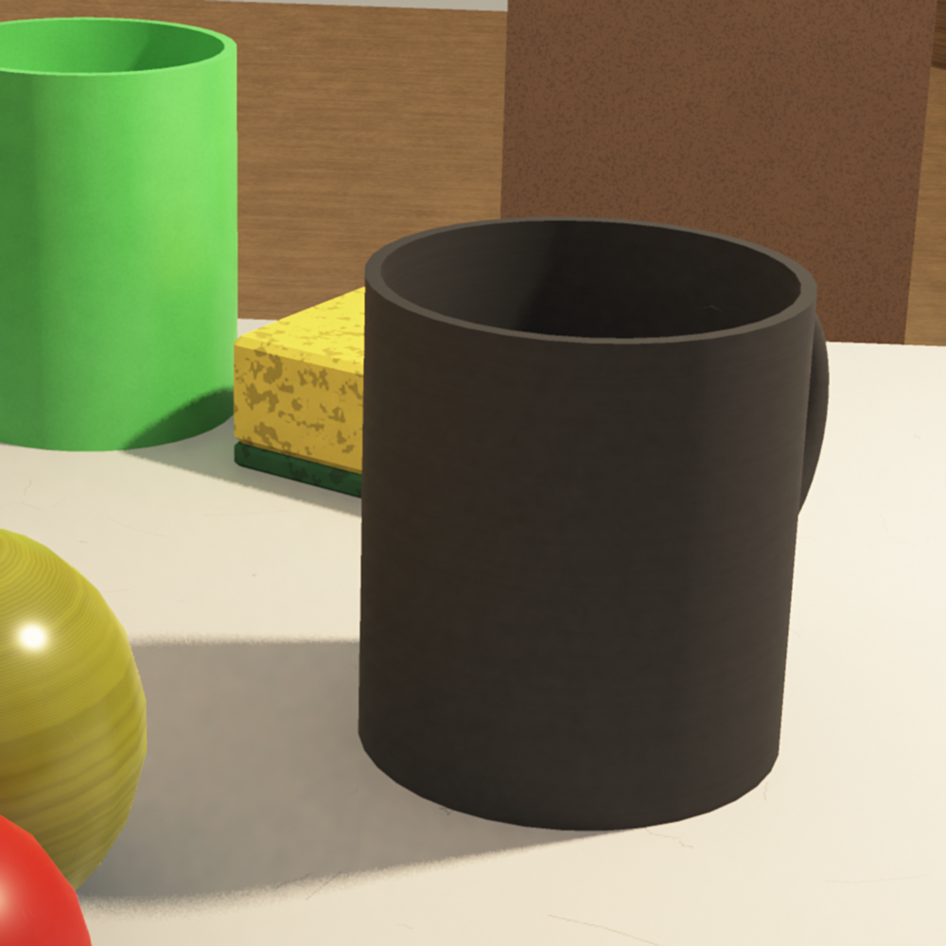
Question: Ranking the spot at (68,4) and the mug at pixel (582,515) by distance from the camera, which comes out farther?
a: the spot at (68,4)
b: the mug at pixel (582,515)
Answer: a

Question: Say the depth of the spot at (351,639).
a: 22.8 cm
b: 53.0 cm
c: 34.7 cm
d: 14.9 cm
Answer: b

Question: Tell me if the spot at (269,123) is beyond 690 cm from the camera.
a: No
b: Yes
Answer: a

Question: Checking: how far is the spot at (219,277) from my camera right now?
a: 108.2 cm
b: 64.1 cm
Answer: b

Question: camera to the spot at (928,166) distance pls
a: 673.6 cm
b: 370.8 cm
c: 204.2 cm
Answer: b

